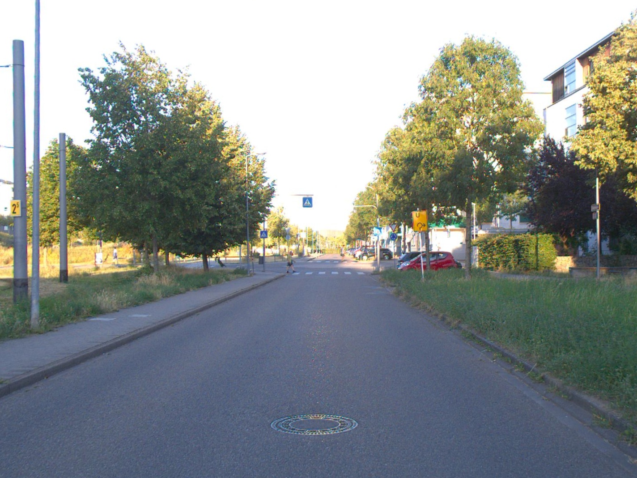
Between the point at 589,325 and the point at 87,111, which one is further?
the point at 87,111

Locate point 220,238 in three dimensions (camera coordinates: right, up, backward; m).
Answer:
(-6.04, 0.02, -44.98)

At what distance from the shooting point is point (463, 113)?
88.0 feet

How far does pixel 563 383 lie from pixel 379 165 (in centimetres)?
2994

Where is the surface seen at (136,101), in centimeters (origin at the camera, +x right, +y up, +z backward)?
(-727, 522, -2930)

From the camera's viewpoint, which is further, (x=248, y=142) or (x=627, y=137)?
(x=248, y=142)

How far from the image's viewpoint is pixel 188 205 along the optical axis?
89.2 ft

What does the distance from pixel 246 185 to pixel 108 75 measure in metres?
17.9

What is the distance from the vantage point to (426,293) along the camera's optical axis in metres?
18.5

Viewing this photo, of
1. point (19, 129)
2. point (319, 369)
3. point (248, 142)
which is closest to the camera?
point (319, 369)

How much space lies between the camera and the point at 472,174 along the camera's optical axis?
2400 centimetres

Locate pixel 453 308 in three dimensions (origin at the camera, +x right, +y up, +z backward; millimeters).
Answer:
(2777, -1356, -14707)

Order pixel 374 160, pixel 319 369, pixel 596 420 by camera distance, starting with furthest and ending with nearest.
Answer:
pixel 374 160 → pixel 319 369 → pixel 596 420

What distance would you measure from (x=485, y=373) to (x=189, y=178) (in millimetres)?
19511

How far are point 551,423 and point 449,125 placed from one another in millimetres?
19074

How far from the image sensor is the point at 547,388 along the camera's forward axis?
7941 millimetres

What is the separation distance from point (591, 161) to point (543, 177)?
40.3 ft

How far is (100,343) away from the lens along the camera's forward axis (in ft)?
39.6

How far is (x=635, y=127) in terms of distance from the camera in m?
28.7

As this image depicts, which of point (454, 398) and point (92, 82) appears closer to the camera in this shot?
point (454, 398)

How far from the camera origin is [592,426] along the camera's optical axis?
633cm

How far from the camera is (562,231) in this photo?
39.6 meters

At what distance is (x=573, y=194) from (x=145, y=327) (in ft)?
93.5
